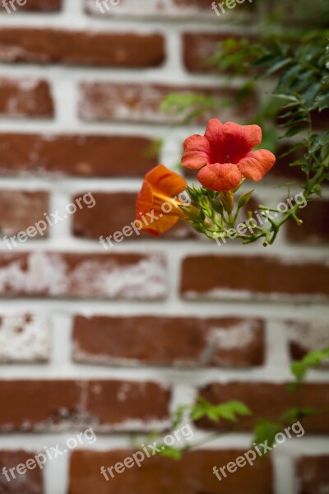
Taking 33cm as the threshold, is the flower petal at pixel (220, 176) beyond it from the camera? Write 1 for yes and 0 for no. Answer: 1
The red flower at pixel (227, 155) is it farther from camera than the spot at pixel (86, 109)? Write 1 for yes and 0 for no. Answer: 0
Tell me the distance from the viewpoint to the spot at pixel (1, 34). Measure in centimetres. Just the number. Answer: 98.9
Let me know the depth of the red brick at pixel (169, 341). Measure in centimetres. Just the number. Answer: 96.1
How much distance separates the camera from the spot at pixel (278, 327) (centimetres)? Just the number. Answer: 97.2
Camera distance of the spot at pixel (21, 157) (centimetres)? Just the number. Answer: 97.5
